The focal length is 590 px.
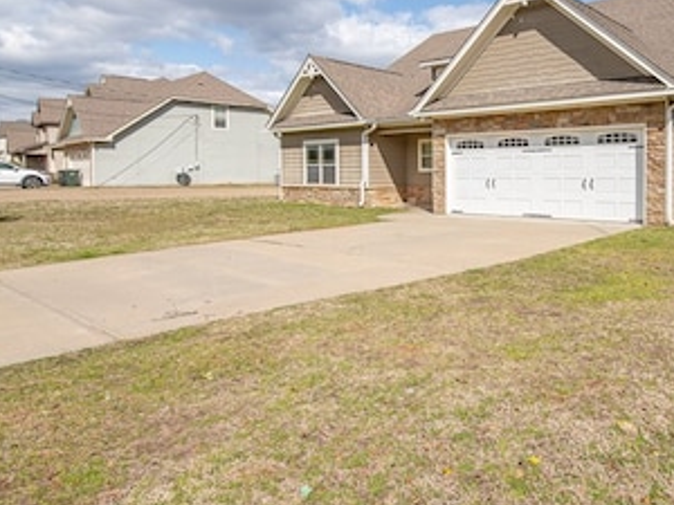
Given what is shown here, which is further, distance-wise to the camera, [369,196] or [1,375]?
[369,196]

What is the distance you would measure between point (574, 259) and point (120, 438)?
6.49m

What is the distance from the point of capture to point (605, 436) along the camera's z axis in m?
3.07

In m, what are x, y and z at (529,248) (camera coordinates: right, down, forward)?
(3.24, -0.07, 9.47)

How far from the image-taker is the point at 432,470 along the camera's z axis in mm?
2988

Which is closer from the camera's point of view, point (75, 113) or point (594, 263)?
point (594, 263)

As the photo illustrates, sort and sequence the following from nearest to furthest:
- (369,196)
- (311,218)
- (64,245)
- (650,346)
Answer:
1. (650,346)
2. (64,245)
3. (311,218)
4. (369,196)

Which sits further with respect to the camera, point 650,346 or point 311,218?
point 311,218

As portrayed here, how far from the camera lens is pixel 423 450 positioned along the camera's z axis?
3.19 metres

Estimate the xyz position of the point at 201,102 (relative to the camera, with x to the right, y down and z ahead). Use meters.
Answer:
(-7.89, -9.38, 37.58)

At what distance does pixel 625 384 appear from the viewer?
3651mm

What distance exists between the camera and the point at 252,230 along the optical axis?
43.8ft

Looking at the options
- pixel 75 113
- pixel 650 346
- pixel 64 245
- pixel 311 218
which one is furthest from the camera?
pixel 75 113

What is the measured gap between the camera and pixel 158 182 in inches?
1491

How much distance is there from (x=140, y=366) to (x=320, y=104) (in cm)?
1631

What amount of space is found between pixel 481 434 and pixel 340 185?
54.4ft

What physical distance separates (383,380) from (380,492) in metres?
1.32

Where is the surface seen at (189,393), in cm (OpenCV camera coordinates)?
(-89, 88, 428)

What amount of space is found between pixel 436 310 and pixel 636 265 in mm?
3488

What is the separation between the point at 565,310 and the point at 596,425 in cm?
245

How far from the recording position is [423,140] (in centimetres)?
1854

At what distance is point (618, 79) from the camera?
38.4 ft

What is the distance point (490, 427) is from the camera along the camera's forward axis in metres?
3.33
